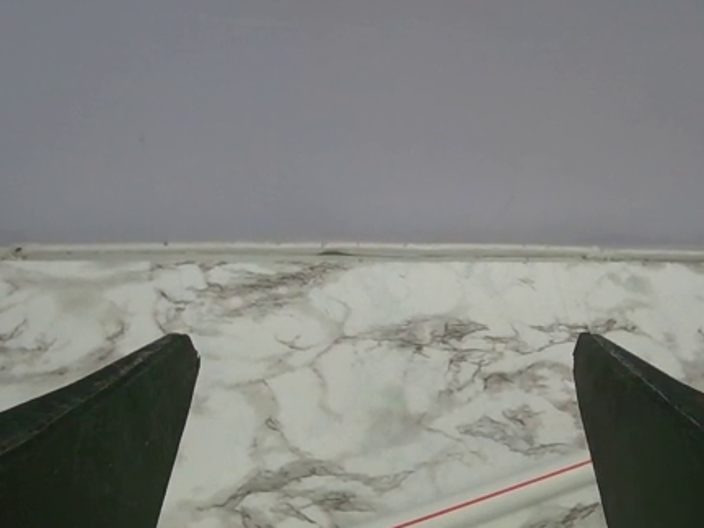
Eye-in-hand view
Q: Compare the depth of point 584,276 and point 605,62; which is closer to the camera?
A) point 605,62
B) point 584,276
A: A
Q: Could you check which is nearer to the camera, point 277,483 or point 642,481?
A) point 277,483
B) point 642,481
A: B
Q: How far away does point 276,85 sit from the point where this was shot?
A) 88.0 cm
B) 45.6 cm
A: B
